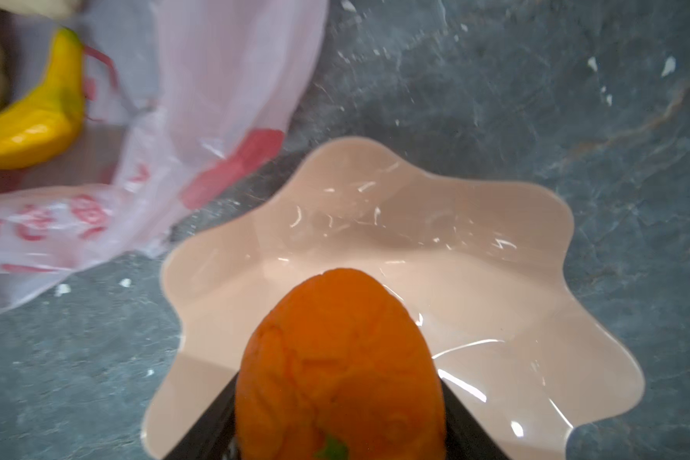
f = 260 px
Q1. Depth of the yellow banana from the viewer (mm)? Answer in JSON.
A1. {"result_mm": 165}

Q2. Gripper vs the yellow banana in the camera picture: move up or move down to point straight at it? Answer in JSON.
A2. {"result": "up"}

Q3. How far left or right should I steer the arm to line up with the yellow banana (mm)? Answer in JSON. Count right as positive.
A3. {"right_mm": -193}

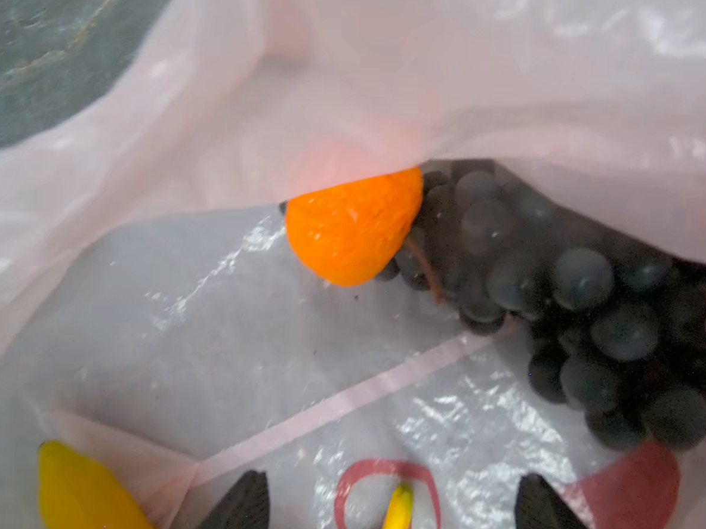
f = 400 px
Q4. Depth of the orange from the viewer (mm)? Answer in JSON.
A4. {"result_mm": 129}

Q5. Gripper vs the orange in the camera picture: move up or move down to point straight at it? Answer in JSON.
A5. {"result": "up"}

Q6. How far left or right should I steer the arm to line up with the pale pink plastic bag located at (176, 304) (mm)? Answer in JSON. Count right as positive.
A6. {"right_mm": -117}

